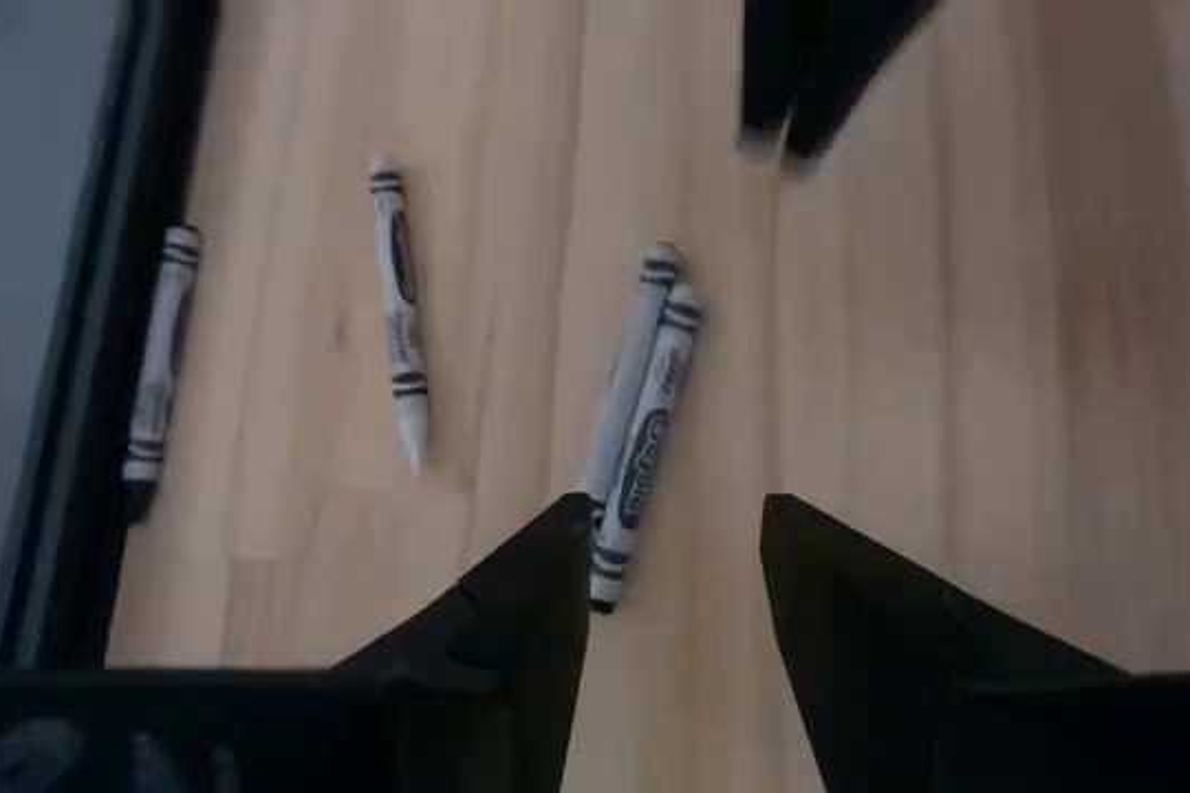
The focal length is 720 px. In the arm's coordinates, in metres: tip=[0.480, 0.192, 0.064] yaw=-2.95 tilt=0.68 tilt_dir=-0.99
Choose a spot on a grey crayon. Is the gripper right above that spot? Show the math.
Grey crayon: at (184, 239)
Where the gripper would land: (746, 552)
Error right in the picture ≈ -0.162 m
Error up in the picture ≈ 0.096 m
Picture right, in the arm's axes = (cos(yaw), sin(yaw)) = (cos(-2.95), sin(-2.95)) = (-0.982, -0.190)
Picture up, in the arm's axes = (-sin(yaw), cos(yaw)) = (0.190, -0.982)
Move = error right * picture right + error up * picture up = -0.162 * (-0.982, -0.190) + 0.096 * (0.190, -0.982) = (0.177, -0.063) m
Target = tip + move = (0.480, 0.192) + (0.177, -0.063) = (0.657, 0.129) m
Length of the move = sqrt(0.177^2 + (-0.063)^2) = 0.188 m
Lined up (within 0.02 m)? 0.188 >= 0.02, so no
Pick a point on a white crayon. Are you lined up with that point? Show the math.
White crayon: at (613, 542)
Where the gripper would land: (746, 552)
Error right in the picture ≈ -0.029 m
Error up in the picture ≈ 0.003 m
Picture right, in the arm's axes = (cos(yaw), sin(yaw)) = (cos(-2.95), sin(-2.95)) = (-0.982, -0.190)
Picture up, in the arm's axes = (-sin(yaw), cos(yaw)) = (0.190, -0.982)
Move = error right * picture right + error up * picture up = -0.029 * (-0.982, -0.190) + 0.003 * (0.190, -0.982) = (0.029, 0.003) m
Target = tip + move = (0.480, 0.192) + (0.029, 0.003) = (0.509, 0.195) m
Length of the move = sqrt(0.029^2 + 0.003^2) = 0.029 m
Lined up (within 0.02 m)? 0.029 >= 0.02, so no
